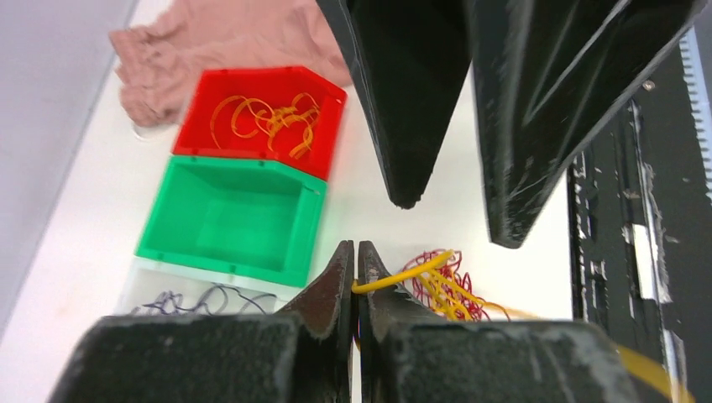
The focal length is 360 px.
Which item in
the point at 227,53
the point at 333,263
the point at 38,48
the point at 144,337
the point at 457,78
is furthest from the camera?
the point at 38,48

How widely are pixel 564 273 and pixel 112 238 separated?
1.857 feet

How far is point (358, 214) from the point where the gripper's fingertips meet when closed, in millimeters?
274

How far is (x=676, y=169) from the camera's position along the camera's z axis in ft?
1.16

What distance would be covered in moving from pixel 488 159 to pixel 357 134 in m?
0.38

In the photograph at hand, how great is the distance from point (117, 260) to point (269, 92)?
0.30 metres

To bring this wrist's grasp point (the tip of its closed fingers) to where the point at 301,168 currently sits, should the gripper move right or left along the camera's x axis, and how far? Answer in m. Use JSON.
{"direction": "left", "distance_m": 0.065}

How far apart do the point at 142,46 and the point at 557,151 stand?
0.64m

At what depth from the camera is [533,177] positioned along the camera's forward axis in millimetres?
95

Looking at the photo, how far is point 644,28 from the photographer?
3.35 inches

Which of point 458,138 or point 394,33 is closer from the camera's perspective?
point 394,33

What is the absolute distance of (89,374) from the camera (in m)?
0.03

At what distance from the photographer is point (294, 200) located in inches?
17.54

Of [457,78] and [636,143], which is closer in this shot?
[457,78]

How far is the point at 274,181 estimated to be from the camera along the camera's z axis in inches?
16.26

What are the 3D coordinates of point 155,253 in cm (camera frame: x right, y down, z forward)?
(-21.6, 5.3, 37.8)

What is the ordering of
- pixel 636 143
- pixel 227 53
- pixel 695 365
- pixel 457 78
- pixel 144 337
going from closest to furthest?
pixel 144 337
pixel 457 78
pixel 695 365
pixel 636 143
pixel 227 53

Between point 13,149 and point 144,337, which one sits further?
point 13,149

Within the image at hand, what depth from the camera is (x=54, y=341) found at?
0.47m

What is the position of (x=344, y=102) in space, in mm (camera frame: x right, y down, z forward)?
(-21, -124, 450)

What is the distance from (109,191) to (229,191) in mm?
212

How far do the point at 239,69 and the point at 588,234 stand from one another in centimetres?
43.0

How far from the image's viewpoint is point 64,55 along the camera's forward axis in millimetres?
575

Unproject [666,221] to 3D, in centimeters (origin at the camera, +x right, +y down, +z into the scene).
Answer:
(29.0, 1.8, 34.1)

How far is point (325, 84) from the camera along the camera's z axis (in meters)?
0.43

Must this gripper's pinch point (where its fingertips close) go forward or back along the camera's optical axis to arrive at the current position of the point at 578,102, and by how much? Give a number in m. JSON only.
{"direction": "back", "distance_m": 0.057}

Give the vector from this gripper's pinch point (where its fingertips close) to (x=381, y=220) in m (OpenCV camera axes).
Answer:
(0.025, 0.002, 0.265)
